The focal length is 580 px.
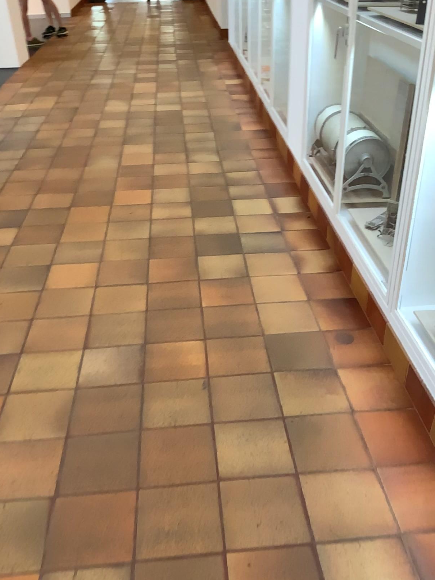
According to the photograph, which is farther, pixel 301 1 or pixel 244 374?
pixel 301 1

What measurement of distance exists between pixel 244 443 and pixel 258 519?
11.8 inches

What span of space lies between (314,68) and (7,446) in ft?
9.14

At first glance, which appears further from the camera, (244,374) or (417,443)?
(244,374)

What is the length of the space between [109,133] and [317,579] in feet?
13.7

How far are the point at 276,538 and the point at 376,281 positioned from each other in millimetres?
1194

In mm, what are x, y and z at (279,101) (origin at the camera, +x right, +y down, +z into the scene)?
(510, -1550, 4717)

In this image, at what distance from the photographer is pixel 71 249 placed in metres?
3.18

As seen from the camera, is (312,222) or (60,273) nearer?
(60,273)

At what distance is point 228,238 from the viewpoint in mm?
3249

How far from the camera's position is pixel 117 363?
2.34 metres

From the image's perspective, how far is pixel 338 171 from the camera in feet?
10.4

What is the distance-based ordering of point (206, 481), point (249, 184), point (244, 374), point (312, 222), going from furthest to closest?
point (249, 184), point (312, 222), point (244, 374), point (206, 481)

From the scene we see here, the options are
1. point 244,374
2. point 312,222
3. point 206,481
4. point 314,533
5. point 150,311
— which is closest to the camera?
point 314,533

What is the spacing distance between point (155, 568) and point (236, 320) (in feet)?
3.92

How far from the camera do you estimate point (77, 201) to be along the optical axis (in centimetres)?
376

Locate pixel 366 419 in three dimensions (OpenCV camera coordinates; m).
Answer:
(0.53, 0.46, 2.03)

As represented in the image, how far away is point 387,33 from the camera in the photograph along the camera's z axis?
2.26m

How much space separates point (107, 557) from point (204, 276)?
5.03 ft

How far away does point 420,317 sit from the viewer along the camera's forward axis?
7.25ft

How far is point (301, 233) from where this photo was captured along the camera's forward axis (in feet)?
10.8

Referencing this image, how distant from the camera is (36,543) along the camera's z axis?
5.46ft

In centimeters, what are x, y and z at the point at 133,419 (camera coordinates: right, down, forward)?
(-30, 46, 207)
